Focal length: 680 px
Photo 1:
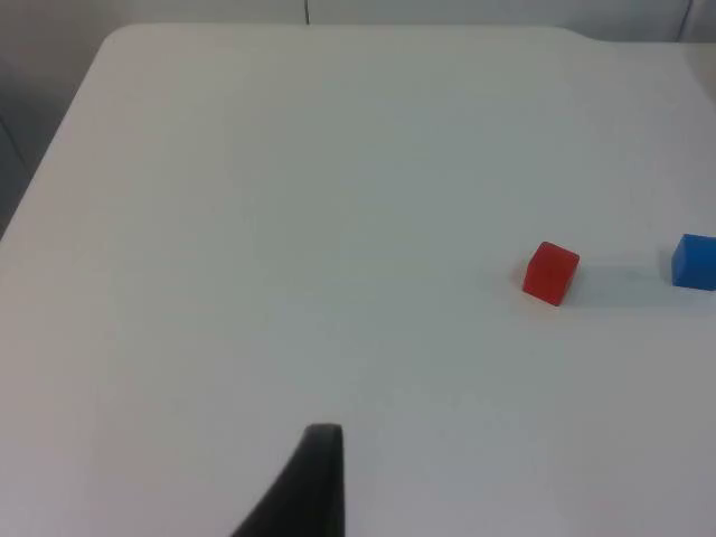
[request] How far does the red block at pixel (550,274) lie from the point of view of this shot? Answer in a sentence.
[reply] The camera sees the red block at pixel (550,274) at a depth of 48.4 cm.
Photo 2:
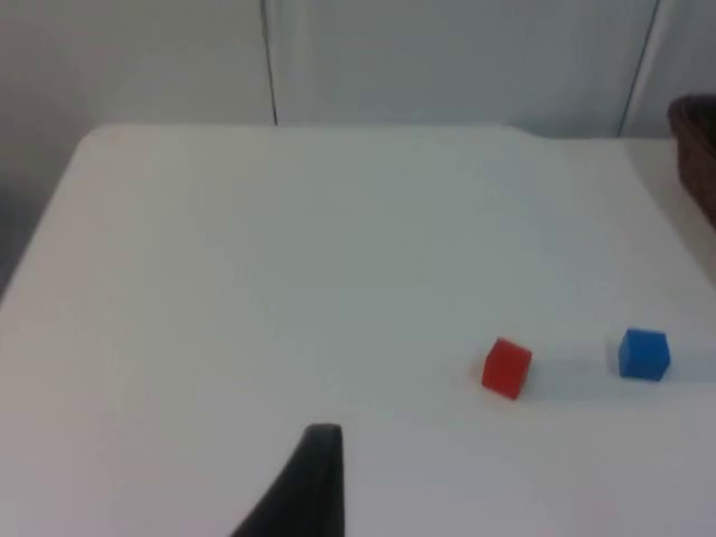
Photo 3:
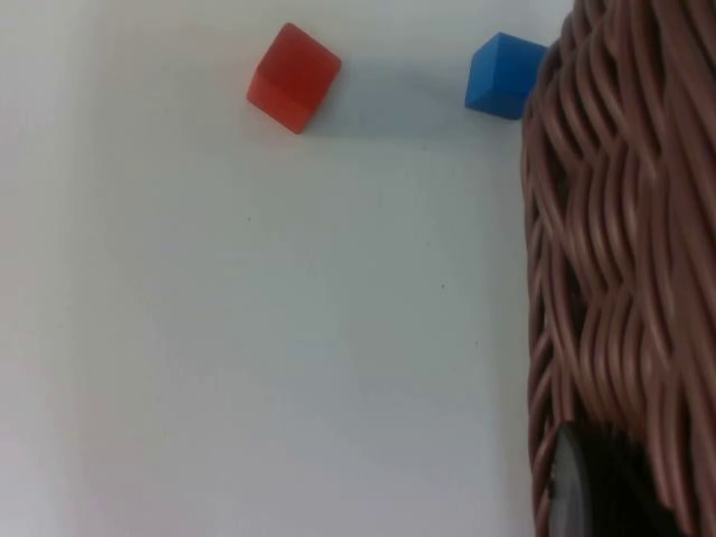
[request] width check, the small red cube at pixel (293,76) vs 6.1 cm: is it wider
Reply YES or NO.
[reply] NO
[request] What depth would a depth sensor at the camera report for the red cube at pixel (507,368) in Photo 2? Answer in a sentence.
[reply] The camera sees the red cube at pixel (507,368) in Photo 2 at a depth of 51.4 cm.
